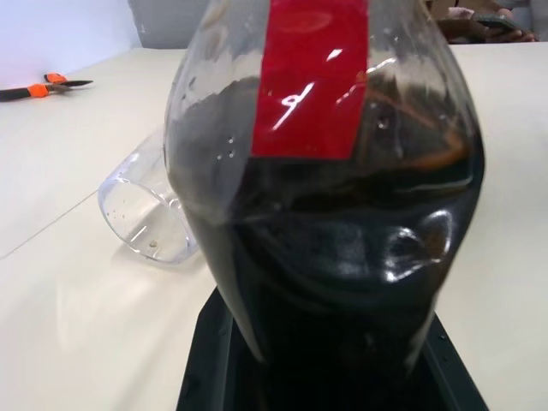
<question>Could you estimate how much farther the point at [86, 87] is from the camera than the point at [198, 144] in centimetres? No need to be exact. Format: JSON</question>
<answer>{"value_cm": 49}</answer>
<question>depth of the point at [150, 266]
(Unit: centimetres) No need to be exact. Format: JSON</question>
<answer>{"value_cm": 21}</answer>
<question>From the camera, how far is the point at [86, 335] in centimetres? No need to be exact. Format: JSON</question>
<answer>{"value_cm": 18}</answer>
